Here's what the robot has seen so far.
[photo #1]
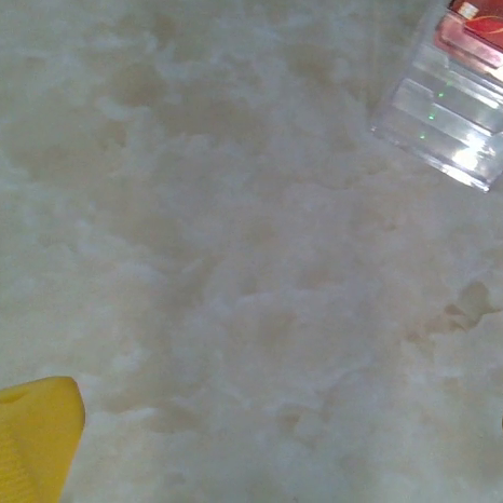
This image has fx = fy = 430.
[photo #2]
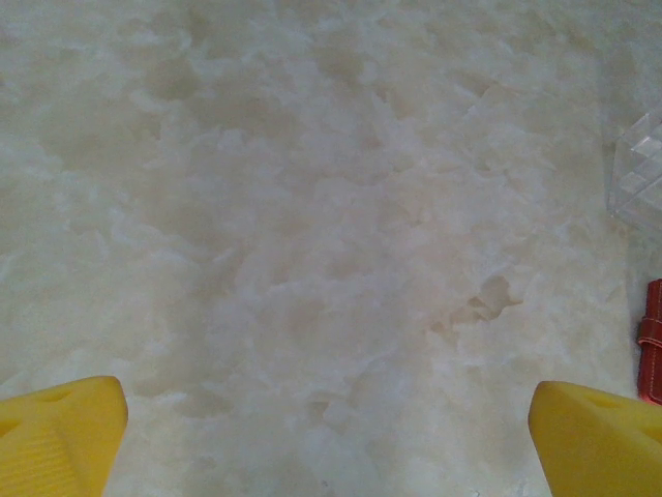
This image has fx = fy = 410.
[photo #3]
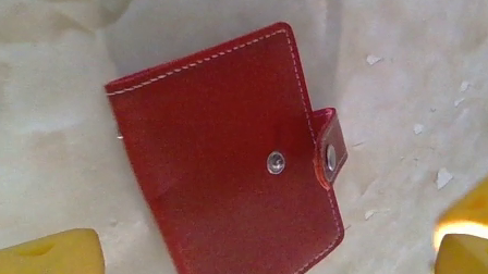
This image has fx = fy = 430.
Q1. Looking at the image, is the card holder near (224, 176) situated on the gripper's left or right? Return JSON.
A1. {"answer": "left"}

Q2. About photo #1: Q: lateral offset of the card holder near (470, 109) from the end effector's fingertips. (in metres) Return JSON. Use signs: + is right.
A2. {"right_m": 0.132}

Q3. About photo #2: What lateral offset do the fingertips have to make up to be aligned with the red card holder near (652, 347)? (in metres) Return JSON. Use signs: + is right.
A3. {"right_m": 0.246}

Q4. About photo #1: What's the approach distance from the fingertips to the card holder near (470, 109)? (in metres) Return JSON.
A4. {"answer_m": 0.261}

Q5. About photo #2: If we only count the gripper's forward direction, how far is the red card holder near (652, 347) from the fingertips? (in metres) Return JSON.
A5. {"answer_m": 0.174}

